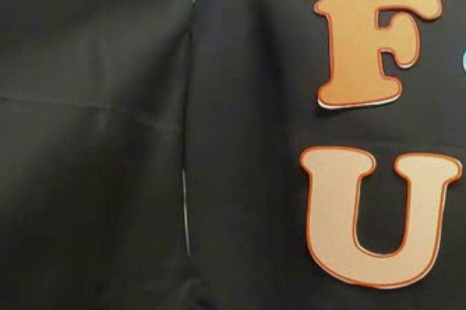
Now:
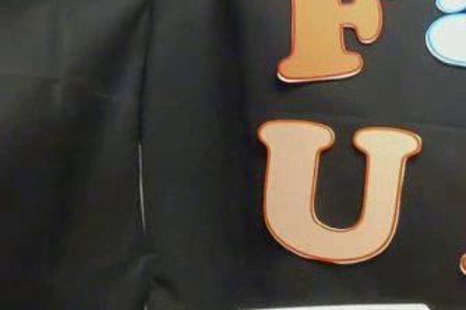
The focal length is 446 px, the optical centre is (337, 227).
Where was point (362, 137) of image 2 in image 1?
[403, 163]
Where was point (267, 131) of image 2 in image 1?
[308, 158]
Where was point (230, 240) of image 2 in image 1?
[274, 265]
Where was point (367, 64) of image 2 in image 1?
[406, 89]
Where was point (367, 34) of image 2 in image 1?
[405, 58]
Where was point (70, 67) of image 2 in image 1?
[112, 95]
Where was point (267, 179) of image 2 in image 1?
[309, 205]
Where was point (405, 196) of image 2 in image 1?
[446, 221]
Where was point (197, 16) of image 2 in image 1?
[236, 42]
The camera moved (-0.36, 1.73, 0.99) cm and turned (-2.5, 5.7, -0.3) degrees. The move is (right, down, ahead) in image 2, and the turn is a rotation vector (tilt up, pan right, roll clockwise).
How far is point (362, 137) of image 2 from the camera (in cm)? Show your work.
Same point in image 1: (403, 163)
Lens distortion: too large to triangulate
Depth by eye ≈ 86.8 cm
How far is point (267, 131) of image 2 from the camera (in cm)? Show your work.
Same point in image 1: (308, 158)
Lens distortion: too large to triangulate
Depth by eye ≈ 90.0 cm
